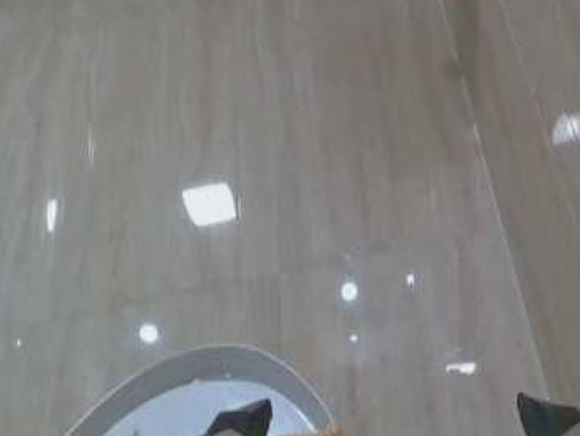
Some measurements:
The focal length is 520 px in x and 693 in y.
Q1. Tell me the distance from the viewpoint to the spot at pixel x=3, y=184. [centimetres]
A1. 112.0 centimetres

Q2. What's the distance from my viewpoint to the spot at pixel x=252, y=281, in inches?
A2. 36.5 inches

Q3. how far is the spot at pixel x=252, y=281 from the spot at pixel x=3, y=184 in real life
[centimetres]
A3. 54.8 centimetres

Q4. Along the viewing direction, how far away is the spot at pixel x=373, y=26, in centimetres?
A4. 114.4 centimetres

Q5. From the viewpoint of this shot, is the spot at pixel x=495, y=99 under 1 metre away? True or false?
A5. true

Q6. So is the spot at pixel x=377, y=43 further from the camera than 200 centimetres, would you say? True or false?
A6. false

